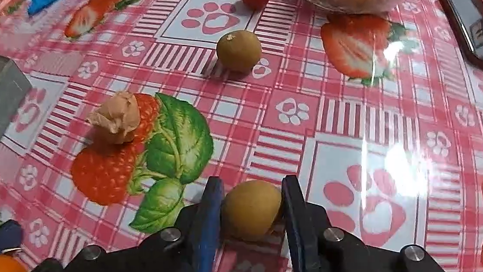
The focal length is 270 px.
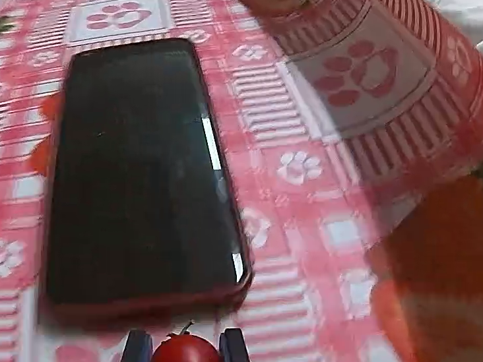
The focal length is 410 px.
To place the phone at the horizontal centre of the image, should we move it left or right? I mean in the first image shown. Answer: left
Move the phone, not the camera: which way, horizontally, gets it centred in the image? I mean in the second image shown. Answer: right
